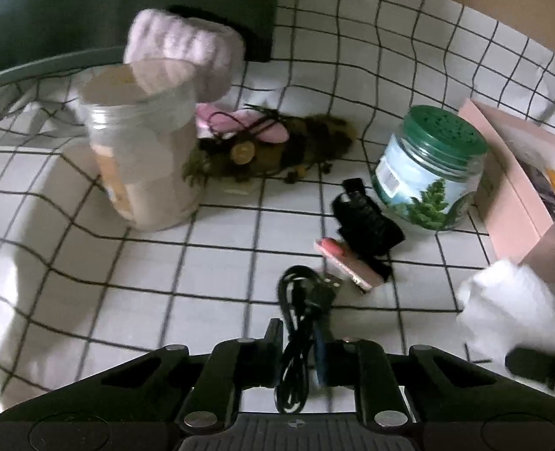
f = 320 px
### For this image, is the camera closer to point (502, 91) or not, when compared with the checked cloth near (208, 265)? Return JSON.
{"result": false}

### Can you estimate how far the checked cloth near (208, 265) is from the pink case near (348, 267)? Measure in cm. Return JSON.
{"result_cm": 9.1}

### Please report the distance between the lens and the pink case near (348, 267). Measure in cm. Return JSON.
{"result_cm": 20.4}

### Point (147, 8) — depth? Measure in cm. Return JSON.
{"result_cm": 20.1}

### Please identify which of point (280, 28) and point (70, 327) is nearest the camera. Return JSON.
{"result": "point (70, 327)"}

